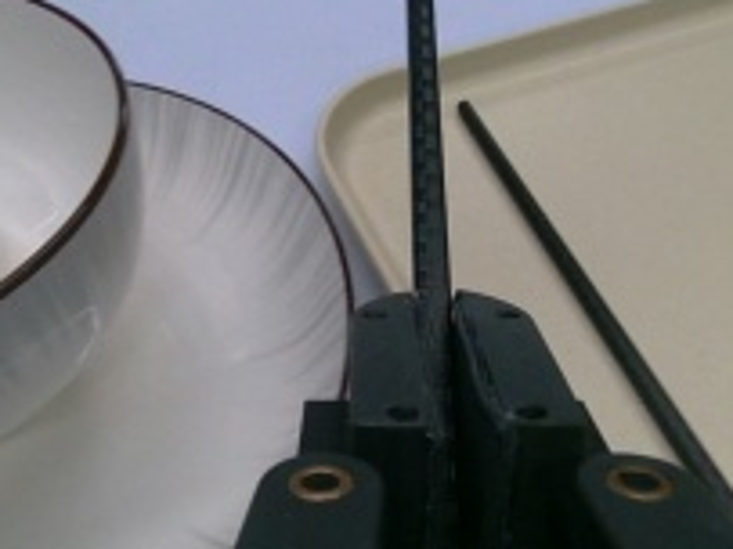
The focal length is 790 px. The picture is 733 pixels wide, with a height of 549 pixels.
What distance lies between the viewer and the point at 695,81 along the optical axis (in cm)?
26.7

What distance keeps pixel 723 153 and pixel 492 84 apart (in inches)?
2.97

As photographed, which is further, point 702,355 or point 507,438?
point 702,355

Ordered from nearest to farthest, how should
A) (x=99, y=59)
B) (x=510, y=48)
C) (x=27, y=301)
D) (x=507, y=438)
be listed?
(x=507, y=438)
(x=27, y=301)
(x=99, y=59)
(x=510, y=48)

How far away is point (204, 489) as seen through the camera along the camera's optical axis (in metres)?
0.17

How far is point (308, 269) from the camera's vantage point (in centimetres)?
18.9

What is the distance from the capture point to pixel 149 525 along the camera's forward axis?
166 millimetres

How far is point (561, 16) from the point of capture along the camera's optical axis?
29.6cm

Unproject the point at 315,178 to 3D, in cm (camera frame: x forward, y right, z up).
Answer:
(24.1, -1.5, 2.9)

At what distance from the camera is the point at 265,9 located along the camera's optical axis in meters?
0.30

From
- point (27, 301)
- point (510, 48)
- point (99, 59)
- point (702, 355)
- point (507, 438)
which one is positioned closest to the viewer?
point (507, 438)

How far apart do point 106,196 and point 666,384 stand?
137 mm

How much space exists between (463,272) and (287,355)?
5.8cm

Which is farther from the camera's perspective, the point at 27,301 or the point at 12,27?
the point at 12,27

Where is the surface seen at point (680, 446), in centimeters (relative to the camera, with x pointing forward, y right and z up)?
(17.9, 7.2, -4.0)

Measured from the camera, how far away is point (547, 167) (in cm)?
24.1

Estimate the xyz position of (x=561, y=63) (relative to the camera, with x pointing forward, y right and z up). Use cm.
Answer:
(27.2, 6.6, 7.2)

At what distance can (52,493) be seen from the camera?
17.0 centimetres

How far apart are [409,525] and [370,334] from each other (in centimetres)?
2.4

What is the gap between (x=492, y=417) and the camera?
78 mm

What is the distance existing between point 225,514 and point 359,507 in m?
0.11

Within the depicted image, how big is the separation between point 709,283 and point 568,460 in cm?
15.6

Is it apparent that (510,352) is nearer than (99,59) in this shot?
Yes
